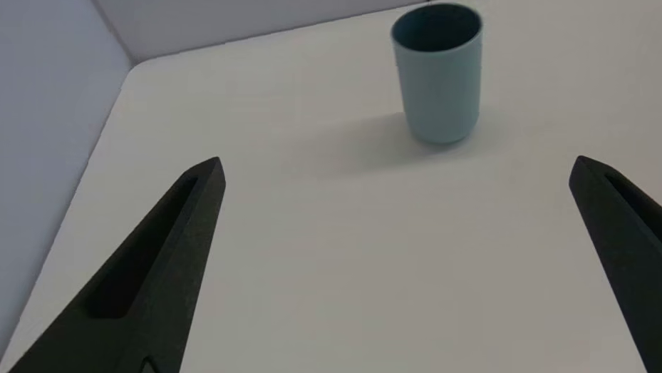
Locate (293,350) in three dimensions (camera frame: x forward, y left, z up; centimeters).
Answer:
(34.4, 2.7, -12.2)

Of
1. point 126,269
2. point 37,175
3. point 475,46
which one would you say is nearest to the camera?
point 126,269

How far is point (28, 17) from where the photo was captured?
0.492m

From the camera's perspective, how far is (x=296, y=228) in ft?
1.357

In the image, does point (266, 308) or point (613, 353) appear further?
point (266, 308)

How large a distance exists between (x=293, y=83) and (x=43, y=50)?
0.267 m

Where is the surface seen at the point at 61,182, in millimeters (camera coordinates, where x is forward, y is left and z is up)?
(503, 286, 5)

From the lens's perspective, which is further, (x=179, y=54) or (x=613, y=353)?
(x=179, y=54)

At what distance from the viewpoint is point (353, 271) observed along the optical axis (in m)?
0.373

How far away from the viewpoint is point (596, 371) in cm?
28.3

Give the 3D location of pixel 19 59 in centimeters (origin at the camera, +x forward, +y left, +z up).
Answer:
(47.4, 31.1, 12.7)

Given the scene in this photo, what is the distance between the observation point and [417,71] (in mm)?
360

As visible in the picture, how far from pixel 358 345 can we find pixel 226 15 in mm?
477

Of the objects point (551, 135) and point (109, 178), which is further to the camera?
point (109, 178)

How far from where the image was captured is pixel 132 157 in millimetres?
533

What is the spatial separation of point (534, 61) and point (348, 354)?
35.5 centimetres

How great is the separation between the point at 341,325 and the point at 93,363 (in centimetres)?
29.2

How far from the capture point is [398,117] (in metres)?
0.469

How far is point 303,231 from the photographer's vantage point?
1.344ft

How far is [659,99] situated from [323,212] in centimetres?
32.6

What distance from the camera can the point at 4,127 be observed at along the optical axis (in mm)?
443

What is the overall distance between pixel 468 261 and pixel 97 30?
1.782 feet

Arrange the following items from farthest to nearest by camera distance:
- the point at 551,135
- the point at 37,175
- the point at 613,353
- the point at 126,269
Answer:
the point at 37,175, the point at 551,135, the point at 613,353, the point at 126,269
